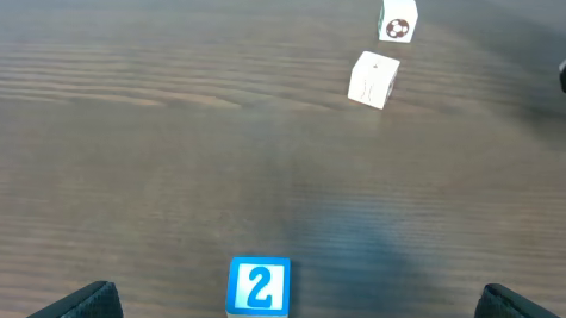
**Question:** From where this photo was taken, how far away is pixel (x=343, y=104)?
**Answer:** ~31.6 centimetres.

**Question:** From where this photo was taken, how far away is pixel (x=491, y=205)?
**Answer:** ~25.4 centimetres.

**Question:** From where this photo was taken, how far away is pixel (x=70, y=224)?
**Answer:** ~24.3 centimetres.

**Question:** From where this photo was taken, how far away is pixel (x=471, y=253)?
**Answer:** ~23.1 centimetres.

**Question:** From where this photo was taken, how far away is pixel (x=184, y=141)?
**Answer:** ~28.8 centimetres.

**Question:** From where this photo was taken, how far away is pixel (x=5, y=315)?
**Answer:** ~20.7 centimetres.

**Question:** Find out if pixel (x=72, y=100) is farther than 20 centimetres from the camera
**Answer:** Yes.

